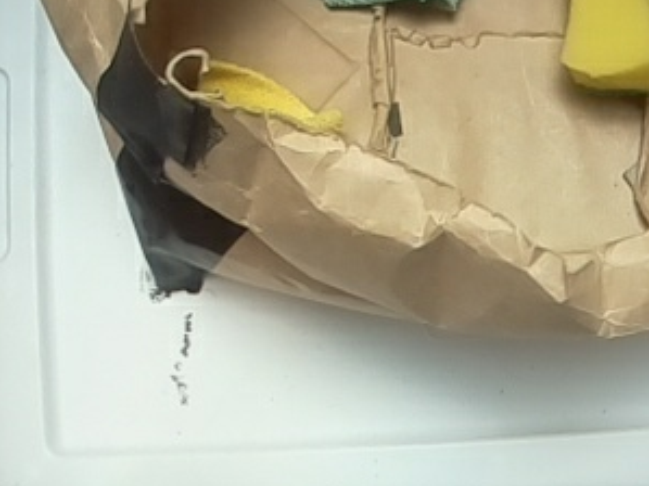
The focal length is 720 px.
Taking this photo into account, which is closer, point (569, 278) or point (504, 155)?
point (569, 278)

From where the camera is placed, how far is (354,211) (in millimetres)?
179

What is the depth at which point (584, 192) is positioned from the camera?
0.942ft

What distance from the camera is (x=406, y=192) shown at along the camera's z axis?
0.580 feet

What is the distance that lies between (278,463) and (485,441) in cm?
8.4

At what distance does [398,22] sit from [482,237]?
16.4 centimetres

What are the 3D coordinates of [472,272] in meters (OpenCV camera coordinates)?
(0.037, 0.007, 0.179)

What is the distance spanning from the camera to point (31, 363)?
30.7 cm

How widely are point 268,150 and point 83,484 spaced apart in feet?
0.61

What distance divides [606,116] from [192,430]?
214 mm

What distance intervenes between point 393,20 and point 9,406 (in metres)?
0.23

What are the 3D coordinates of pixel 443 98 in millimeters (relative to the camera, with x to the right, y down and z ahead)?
(49, -60, 302)

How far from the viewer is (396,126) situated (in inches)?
11.89

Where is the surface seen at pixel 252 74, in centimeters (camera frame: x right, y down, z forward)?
(-2.9, -6.7, 30.2)

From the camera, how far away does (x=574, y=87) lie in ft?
0.97

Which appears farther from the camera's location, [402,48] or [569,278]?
[402,48]

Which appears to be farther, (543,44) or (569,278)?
(543,44)

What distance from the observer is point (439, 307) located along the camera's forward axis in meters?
0.19

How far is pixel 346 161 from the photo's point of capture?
0.585 ft

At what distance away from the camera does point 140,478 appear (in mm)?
291

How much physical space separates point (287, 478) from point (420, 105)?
0.532ft
